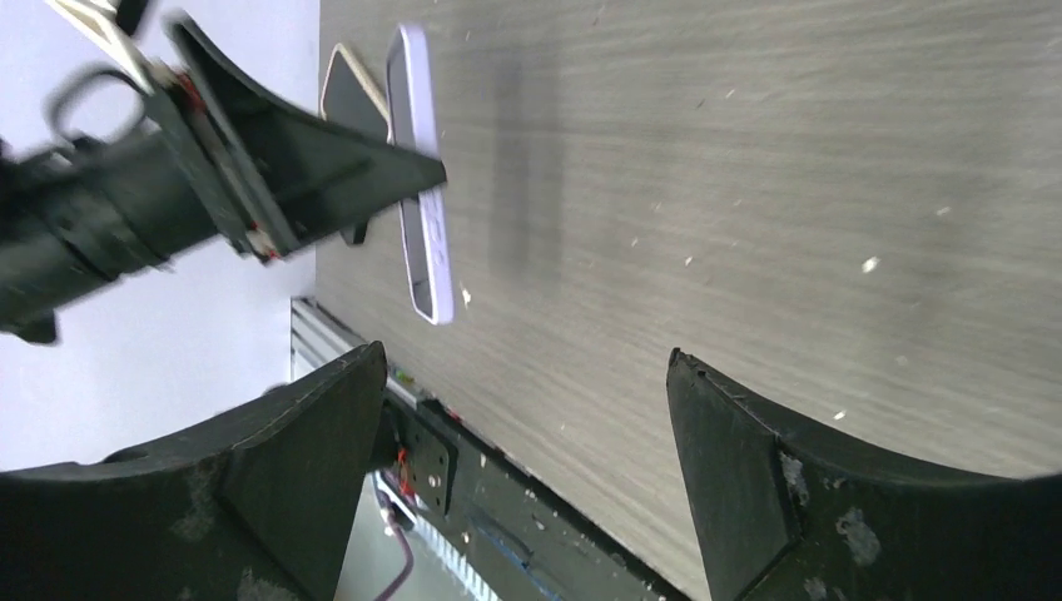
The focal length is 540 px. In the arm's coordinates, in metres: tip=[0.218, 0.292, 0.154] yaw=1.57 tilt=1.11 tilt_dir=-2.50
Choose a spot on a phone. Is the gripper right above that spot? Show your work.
Phone: at (411, 100)
Spot straight below the gripper: (771, 325)
Gap right in the picture ≈ -0.129 m
Gap up in the picture ≈ 0.105 m
Picture right, in the arm's axes = (cos(yaw), sin(yaw)) = (cos(1.57), sin(1.57)) = (0.001, 1.000)
Picture up, in the arm's axes = (-sin(yaw), cos(yaw)) = (-1.000, 0.001)
Move = gap right × picture right + gap up × picture up = -0.129 × (0.001, 1.000) + 0.105 × (-1.000, 0.001) = (-0.105, -0.129) m
Goal = tip + move = (0.218, 0.292) + (-0.105, -0.129) = (0.113, 0.163) m
Length of the move = √((-0.105)² + (-0.129)²) = 0.166 m
Lined up (within 0.02 m)? 0.166 ≥ 0.02, so no
